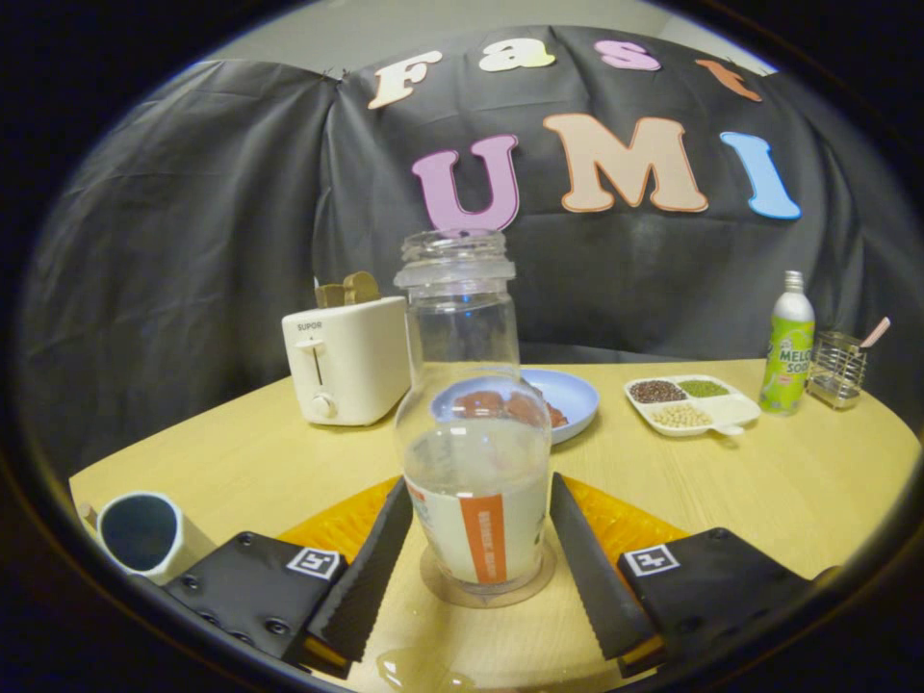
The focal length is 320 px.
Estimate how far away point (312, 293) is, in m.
0.833
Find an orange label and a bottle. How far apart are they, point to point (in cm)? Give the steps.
Orange label: at (478, 508), depth ≈ 9.7 cm
Bottle: at (470, 415), depth ≈ 9.9 cm
Gap across the image ≈ 3.8 cm
Depth gap = 9.9 - 9.7 = 0.2 cm
Straight-line distance = √(gap across the image² + depth gap²) = √(3.8² + 0.2²) = 3.8 cm
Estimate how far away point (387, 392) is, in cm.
39.0
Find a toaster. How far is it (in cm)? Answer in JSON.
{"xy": [346, 340], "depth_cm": 33.1}
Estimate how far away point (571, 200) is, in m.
0.595
